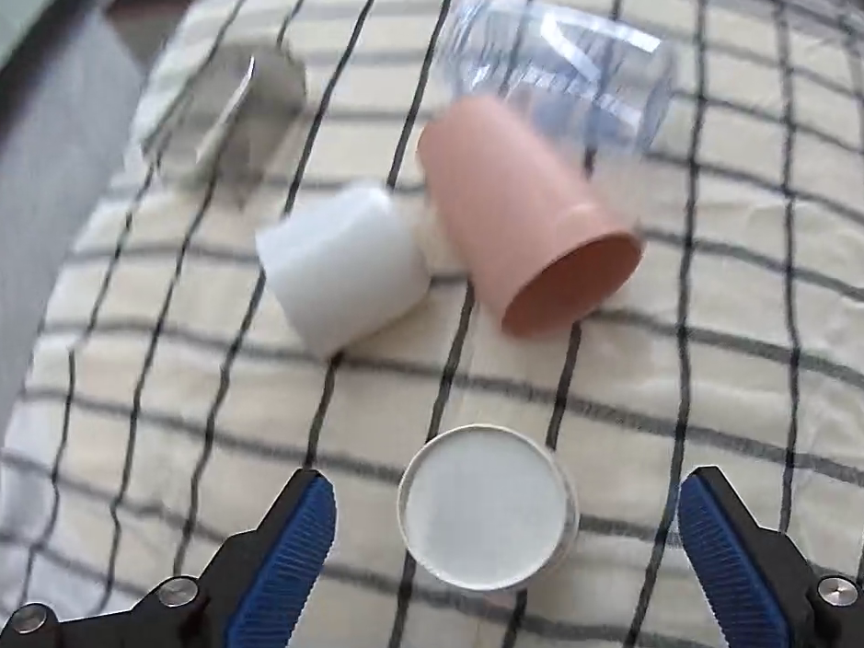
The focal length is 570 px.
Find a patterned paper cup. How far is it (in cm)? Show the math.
Position in the image: (488, 507)
Edges: (409, 465), (562, 556)
Span in the image = √((562 − 409)² + (556 − 465)²) = 178 px
Real span ≈ 5.4 cm
Distance = focal length × real span ÷ span in the image = 570 × 5.4 ÷ 178 = 17.3 cm
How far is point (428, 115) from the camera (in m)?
0.325
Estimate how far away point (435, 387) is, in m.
0.270
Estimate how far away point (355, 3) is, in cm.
36.3
